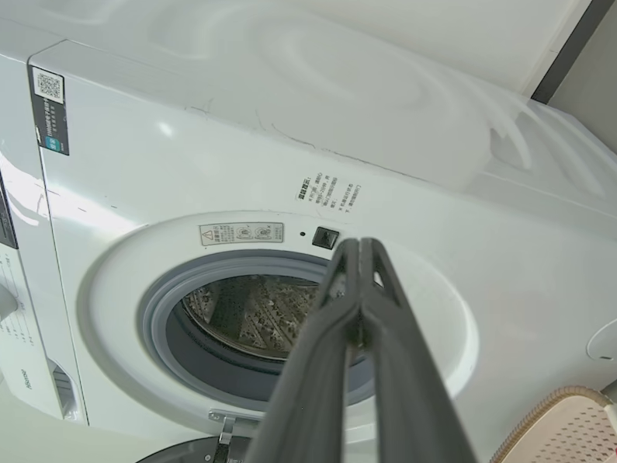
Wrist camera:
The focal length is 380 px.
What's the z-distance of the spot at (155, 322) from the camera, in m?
0.476 metres.
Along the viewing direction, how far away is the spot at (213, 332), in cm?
63.5 centimetres.
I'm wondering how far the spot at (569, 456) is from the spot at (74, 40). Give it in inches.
28.7 inches.
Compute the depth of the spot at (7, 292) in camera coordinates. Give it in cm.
44.5 centimetres.
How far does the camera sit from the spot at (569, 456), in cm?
48.6 centimetres.
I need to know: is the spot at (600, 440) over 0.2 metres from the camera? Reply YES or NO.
YES.
